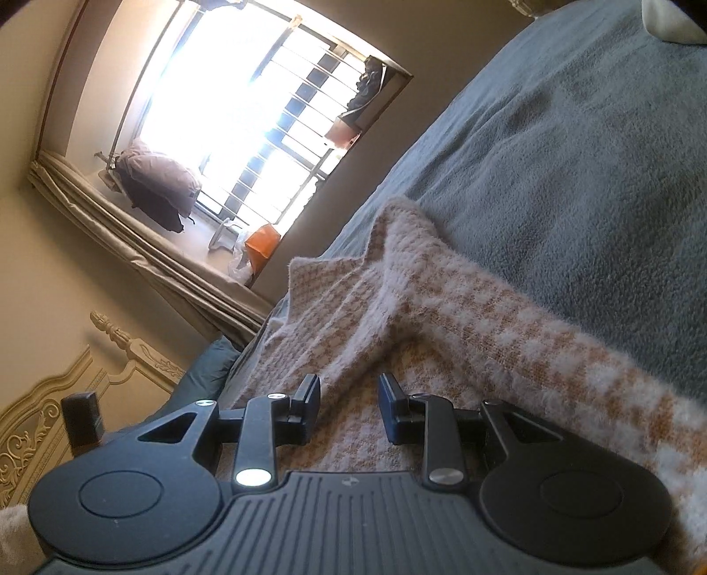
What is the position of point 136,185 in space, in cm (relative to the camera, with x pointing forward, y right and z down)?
(173.2, -142.0, -78.3)

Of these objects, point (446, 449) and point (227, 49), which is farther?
point (227, 49)

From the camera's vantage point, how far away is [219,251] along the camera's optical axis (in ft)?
7.406

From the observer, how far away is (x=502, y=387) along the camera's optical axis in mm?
100

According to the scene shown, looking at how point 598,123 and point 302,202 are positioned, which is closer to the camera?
point 598,123

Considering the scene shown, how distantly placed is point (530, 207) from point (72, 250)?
231.6 cm

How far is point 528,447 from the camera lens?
0.202 ft

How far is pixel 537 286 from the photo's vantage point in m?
0.112

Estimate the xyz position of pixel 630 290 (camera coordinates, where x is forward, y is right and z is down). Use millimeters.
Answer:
(72, 83, -4)

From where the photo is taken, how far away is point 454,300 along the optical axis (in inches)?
5.40

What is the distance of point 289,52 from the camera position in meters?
1.639

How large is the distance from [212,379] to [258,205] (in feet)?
5.100

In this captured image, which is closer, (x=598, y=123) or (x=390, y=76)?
(x=598, y=123)

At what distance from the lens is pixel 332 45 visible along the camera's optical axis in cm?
158.5

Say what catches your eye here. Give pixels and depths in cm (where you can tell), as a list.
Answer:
- carved headboard (46, 422)
- sweater (442, 327): 13.2 cm
- bed cover (574, 176): 11.7 cm
- orange bag (262, 246): 174.9 cm
- barred window (264, 110)

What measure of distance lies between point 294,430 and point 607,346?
0.097 meters

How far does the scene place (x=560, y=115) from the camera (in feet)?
0.505

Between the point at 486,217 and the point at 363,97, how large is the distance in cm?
147.7
